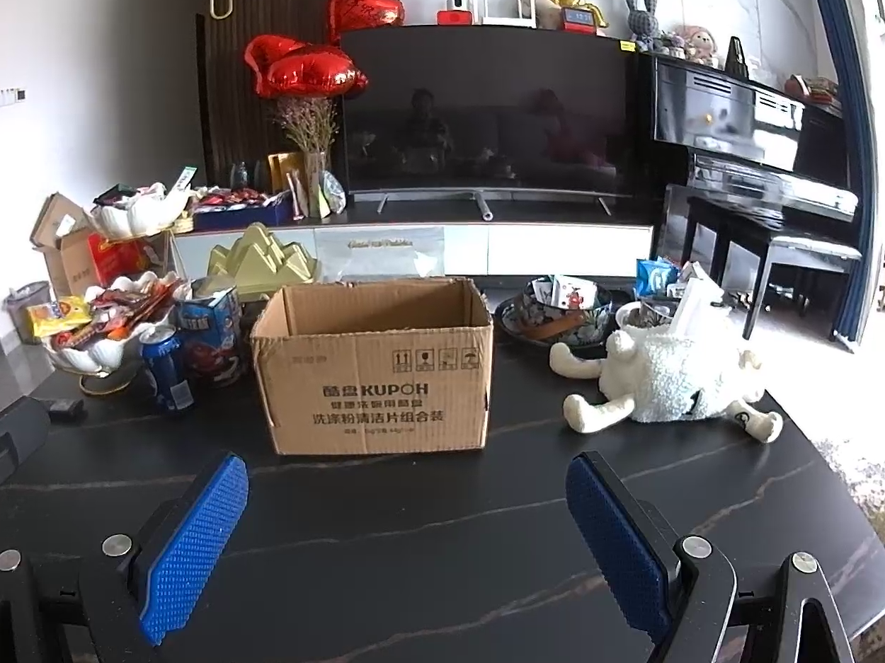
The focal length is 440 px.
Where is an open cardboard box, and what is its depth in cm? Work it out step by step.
Pixel: (374, 369)
Edge pixels: (255, 372), (492, 363)
Size in pixels = sqrt((492 - 255)^2 + (372 - 363)^2) = 237 px
Real size ≈ 23.2 cm
Depth = focal length * real size / size in pixels = 440 * 23.2 / 237 = 43.1 cm
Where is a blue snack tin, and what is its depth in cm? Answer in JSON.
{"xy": [212, 331], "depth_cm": 55.8}
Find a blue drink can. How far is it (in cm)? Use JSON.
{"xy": [168, 369], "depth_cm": 50.4}
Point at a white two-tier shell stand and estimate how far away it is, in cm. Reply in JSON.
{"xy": [105, 347], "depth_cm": 48.8}
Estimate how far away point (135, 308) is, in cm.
59.3
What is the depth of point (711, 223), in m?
1.639
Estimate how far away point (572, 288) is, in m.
0.645
